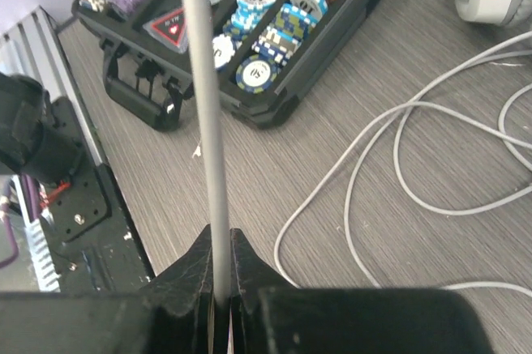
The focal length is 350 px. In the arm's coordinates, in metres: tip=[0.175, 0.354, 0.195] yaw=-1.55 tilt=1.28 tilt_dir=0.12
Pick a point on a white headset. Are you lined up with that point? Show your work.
White headset: at (515, 10)
Going straight down, the gripper lands at: (291, 287)
Error right in the image ≈ 0.189 m
Error up in the image ≈ 0.178 m
Image right, in the arm's axes = (cos(yaw), sin(yaw)) = (cos(-1.55), sin(-1.55)) = (0.021, -1.000)
Image up, in the arm's axes = (-sin(yaw), cos(yaw)) = (1.000, 0.021)
Move = error right × image right + error up × image up = 0.189 × (0.021, -1.000) + 0.178 × (1.000, 0.021) = (0.182, -0.185) m
New position = tip + move = (0.175, 0.354) + (0.182, -0.185) = (0.357, 0.169) m
Distance to move = √(0.182² + (-0.185)²) = 0.260 m
Lined up (within 0.02 m)? 0.260 ≥ 0.02, so no
